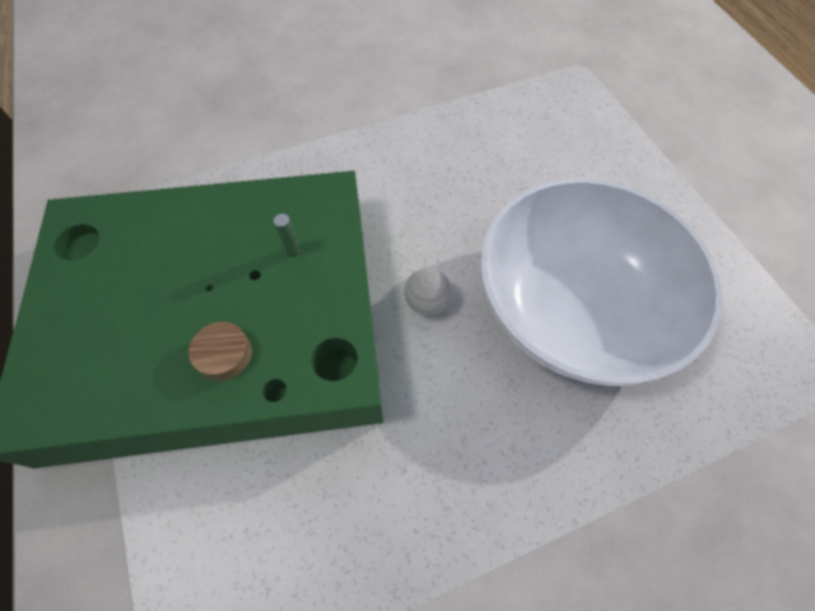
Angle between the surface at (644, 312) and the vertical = 59 degrees
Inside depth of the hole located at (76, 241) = 8 millimetres
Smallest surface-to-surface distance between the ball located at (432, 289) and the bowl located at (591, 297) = 18 millimetres
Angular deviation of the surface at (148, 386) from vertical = 90 degrees
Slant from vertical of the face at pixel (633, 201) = 12 degrees
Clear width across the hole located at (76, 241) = 23 millimetres
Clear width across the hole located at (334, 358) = 21 millimetres
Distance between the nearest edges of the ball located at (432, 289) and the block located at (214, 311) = 19 millimetres
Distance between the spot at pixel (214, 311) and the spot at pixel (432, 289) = 108 millimetres
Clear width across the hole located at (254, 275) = 6 millimetres
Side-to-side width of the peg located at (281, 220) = 7 millimetres
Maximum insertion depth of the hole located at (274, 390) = 12 millimetres
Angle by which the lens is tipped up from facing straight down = 27 degrees
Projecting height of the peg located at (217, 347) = 9 millimetres
